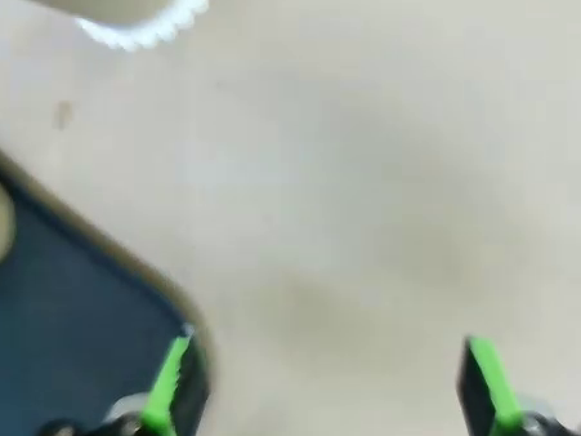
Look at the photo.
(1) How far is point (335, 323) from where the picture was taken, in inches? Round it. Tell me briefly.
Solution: In camera coordinates, point (335, 323) has a depth of 10 inches.
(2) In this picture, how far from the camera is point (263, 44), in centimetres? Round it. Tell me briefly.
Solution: Point (263, 44) appears at a camera distance of 23 centimetres.
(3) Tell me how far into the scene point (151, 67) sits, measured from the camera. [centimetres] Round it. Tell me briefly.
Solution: From where the picture was taken, point (151, 67) is about 24 centimetres away.
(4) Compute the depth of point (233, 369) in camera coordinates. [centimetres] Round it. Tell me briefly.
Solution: Along the camera's viewing axis, point (233, 369) is 26 centimetres out.
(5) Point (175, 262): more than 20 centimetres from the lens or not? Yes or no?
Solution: yes
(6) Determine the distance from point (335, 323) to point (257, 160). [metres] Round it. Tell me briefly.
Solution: The distance of point (335, 323) from point (257, 160) is about 0.10 metres.
